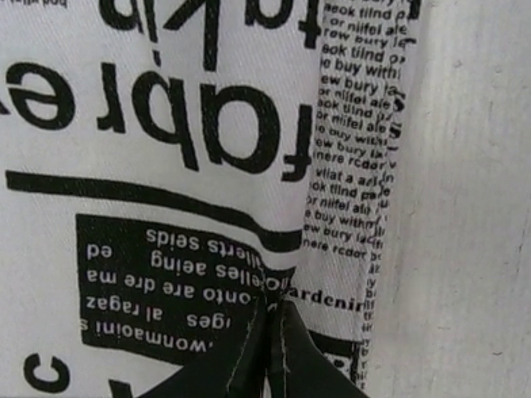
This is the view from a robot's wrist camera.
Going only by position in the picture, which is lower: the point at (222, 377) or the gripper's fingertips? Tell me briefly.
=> In the picture, the point at (222, 377) appears lower than the gripper's fingertips.
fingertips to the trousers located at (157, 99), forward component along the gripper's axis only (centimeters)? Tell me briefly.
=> The trousers located at (157, 99) are 3.5 cm ahead.
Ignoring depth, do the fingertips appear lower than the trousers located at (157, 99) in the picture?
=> Yes.
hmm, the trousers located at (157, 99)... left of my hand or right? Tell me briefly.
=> Easy: left.
